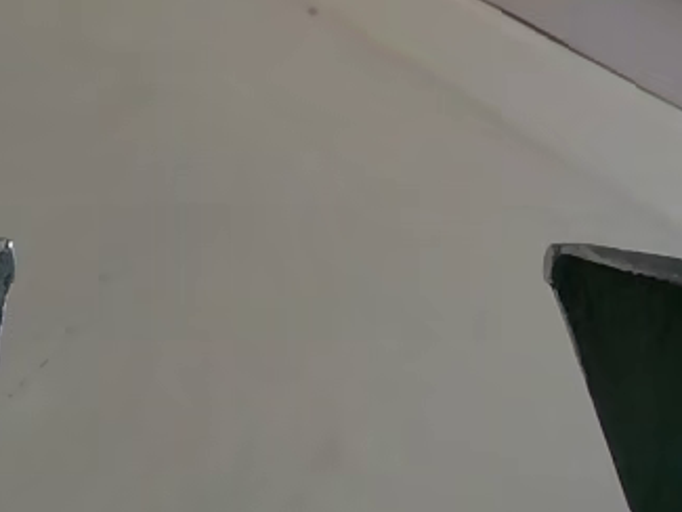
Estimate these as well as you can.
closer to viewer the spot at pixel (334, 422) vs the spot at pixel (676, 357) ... the spot at pixel (676, 357)
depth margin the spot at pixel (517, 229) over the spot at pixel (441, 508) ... 58 mm
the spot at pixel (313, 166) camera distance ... 215 mm
